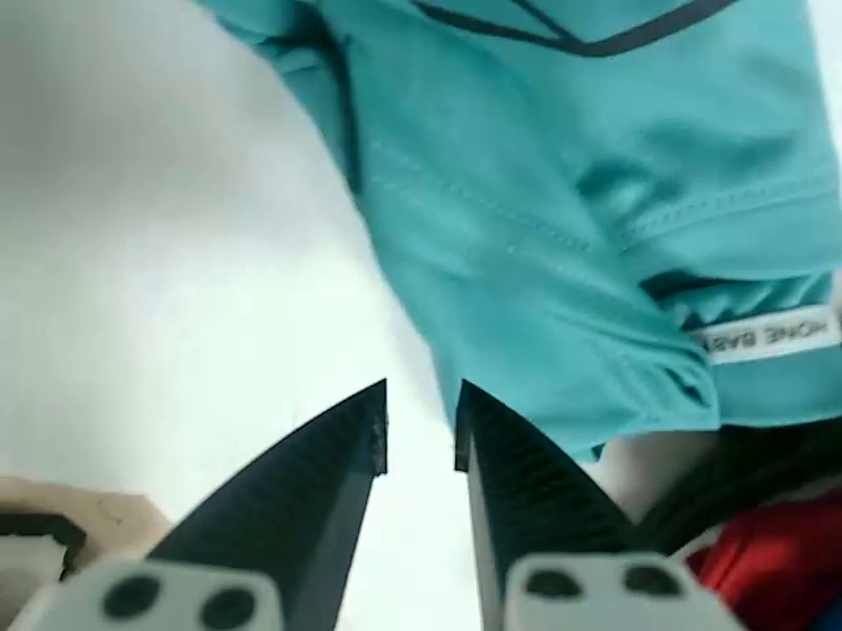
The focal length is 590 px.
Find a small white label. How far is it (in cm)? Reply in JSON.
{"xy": [770, 335], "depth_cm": 14.6}
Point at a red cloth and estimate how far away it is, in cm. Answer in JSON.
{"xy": [776, 554], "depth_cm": 14.6}
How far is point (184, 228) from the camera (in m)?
0.17
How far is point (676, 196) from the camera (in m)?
0.14
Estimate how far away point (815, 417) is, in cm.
14.9
